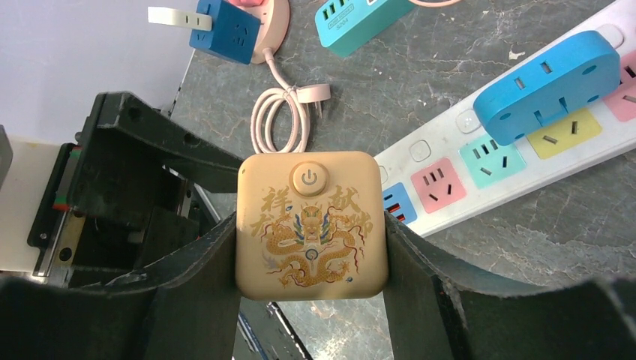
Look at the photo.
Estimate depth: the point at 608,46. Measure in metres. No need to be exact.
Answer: 0.15 m
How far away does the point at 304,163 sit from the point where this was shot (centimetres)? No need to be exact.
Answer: 12 cm
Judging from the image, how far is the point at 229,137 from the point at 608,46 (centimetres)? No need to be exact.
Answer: 44 cm
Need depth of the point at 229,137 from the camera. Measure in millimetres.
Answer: 495 mm
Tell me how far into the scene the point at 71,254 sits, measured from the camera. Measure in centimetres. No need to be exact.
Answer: 15 cm
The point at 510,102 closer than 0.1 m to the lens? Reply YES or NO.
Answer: NO
